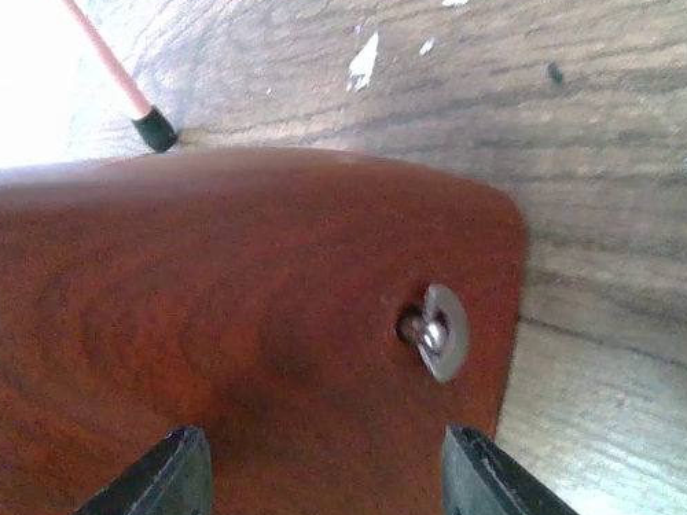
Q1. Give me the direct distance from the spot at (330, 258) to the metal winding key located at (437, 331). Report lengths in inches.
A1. 1.2 inches

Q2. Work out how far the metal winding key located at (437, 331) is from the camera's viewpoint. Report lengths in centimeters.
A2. That's 12.0 centimeters.

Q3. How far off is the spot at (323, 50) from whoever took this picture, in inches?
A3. Somewhere near 8.8 inches.

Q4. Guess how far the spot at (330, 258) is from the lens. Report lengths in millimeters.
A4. Depth: 108 millimeters.

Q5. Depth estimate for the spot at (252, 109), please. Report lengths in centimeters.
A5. It's 26.5 centimeters away.

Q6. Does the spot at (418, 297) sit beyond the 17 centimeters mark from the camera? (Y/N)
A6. N.

